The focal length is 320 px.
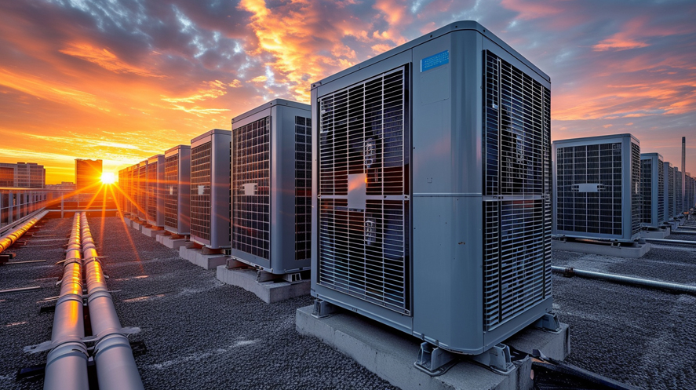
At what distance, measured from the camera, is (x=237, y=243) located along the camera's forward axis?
22.3 feet

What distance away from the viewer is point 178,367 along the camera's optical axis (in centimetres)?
342

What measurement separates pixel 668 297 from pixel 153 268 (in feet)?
36.7

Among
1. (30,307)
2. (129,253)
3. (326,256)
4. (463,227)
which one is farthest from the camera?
(129,253)

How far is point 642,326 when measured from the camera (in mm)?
4539

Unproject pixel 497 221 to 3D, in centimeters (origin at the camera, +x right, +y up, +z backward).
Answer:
(130, -23, -276)

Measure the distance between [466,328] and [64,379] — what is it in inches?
130

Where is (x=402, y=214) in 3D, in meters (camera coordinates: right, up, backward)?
(0.52, -0.19, -3.02)

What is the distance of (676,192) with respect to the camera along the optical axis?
70.1ft

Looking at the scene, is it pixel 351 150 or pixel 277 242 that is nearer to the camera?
pixel 351 150

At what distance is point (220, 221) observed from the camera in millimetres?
7977

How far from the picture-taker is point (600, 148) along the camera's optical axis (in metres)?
9.85

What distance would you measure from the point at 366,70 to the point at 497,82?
4.34 feet

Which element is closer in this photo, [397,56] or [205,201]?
[397,56]

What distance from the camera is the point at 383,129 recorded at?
10.5 ft

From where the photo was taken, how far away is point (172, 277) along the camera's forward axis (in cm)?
734

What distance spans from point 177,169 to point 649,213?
19.8m

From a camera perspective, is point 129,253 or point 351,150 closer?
point 351,150

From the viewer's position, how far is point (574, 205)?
1035cm

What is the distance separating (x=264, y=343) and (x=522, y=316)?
298 centimetres

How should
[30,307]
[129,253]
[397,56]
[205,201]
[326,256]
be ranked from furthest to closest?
[129,253] > [205,201] > [30,307] > [326,256] > [397,56]

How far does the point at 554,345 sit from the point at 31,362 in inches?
225

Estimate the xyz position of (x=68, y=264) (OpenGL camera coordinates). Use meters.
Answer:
(-6.25, -1.54, -7.05)
